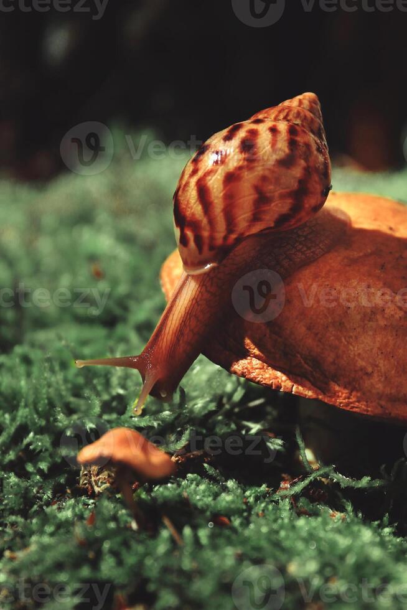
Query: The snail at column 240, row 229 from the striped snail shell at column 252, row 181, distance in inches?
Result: 0.5 inches
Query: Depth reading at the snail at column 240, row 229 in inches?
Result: 7.9 inches
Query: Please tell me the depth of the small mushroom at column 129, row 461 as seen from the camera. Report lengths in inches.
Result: 7.2 inches
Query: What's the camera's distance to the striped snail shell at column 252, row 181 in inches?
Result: 7.8 inches
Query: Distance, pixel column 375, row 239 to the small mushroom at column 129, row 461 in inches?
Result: 3.5 inches
